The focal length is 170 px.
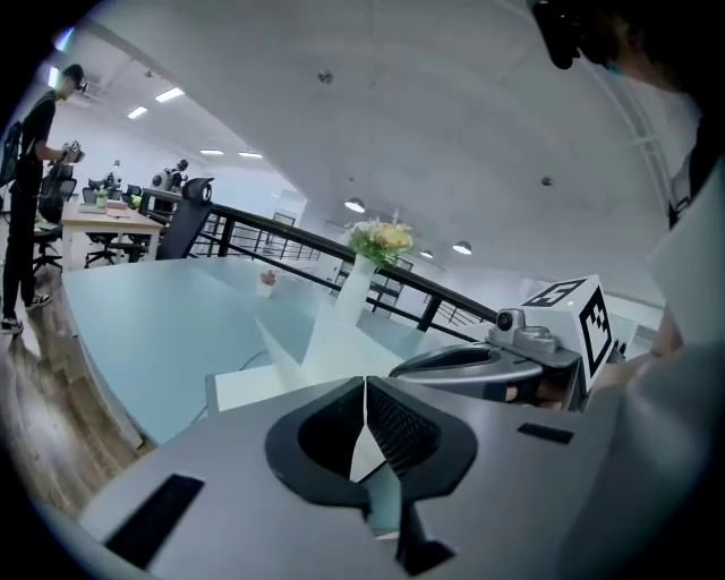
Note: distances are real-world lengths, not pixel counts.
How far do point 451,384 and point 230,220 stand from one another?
1339 millimetres

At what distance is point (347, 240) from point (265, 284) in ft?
0.959

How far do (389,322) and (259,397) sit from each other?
67.5cm

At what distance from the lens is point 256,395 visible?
0.660 ft

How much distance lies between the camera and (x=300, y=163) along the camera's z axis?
318.7cm

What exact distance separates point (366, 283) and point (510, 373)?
0.457 metres

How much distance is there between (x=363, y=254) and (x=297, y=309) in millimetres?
277

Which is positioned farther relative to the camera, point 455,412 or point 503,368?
point 503,368

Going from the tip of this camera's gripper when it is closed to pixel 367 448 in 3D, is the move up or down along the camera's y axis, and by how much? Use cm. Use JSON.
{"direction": "down", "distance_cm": 16.0}

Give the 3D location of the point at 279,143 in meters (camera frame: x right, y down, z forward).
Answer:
(-1.510, -2.684, 2.315)

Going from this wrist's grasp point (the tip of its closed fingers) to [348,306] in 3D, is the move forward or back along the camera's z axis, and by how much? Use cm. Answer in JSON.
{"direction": "forward", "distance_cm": 41.6}

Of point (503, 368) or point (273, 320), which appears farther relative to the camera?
point (273, 320)

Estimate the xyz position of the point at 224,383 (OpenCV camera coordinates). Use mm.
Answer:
(-201, 134, 191)

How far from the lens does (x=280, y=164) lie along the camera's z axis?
2845 millimetres

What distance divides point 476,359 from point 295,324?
424 mm

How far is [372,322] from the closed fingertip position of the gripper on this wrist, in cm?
61.0

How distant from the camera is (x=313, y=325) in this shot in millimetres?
479

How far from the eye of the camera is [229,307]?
37.0 centimetres

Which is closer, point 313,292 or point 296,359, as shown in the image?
point 296,359

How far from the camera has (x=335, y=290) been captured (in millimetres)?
994

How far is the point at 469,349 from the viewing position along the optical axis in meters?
0.135

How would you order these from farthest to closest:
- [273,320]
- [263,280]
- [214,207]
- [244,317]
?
[214,207], [263,280], [273,320], [244,317]

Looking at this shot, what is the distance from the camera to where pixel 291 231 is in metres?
0.895

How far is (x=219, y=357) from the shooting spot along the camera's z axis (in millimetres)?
226

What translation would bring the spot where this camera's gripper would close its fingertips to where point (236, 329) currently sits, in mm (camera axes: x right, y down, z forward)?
(-279, 26, 202)

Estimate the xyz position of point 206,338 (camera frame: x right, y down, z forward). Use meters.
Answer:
(-0.289, 0.086, 0.245)

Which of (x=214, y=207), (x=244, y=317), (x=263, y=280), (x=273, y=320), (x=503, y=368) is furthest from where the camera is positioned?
(x=214, y=207)
